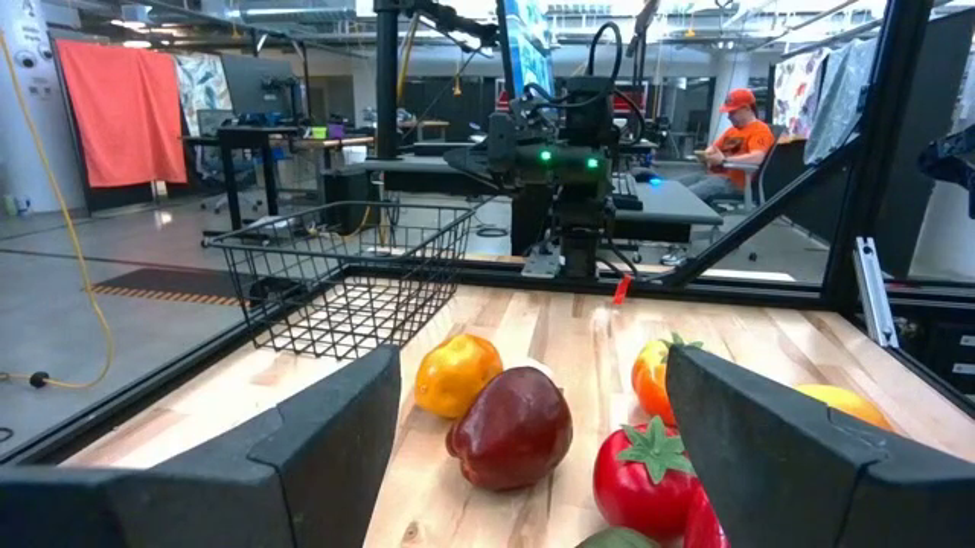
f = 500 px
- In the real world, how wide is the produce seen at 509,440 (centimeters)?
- 8.4 centimeters.
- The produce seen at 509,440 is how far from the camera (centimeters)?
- 32.0 centimeters.
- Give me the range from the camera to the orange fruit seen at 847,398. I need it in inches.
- 14.3 inches.
